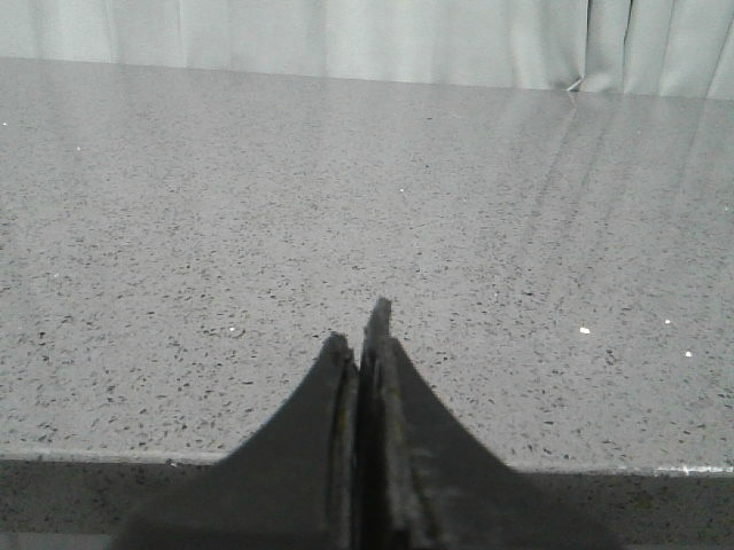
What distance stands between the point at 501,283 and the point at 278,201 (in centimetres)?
16.2

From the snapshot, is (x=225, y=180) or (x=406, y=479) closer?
(x=406, y=479)

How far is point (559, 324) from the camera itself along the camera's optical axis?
0.266 m

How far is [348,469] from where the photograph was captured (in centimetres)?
8.6

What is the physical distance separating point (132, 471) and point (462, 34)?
68.3 cm

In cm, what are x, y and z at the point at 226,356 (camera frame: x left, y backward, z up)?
(5.8, -23.1, -4.4)

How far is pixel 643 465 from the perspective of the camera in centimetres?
19.4

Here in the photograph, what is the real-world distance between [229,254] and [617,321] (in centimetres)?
20.1

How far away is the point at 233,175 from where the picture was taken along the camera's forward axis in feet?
1.353

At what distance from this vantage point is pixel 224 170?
42.1 cm

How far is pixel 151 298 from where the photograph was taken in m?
0.265

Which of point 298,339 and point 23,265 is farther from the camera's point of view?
point 23,265

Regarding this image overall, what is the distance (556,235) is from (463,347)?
14.2cm

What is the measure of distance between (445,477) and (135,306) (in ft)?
0.730

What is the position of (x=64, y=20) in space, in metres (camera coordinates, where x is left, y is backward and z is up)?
(0.386, -0.721, 0.292)

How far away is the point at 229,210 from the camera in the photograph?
0.359 metres

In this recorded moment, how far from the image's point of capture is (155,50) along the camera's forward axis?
0.737 meters

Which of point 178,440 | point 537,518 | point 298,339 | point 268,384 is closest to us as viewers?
point 537,518

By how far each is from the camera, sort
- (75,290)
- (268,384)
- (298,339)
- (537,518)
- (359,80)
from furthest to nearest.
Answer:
(359,80)
(75,290)
(298,339)
(268,384)
(537,518)

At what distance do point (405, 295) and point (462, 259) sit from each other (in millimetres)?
54

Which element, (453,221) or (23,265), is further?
(453,221)

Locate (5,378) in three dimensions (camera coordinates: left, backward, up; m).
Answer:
(0.136, -0.213, -0.048)

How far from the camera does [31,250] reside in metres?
0.299
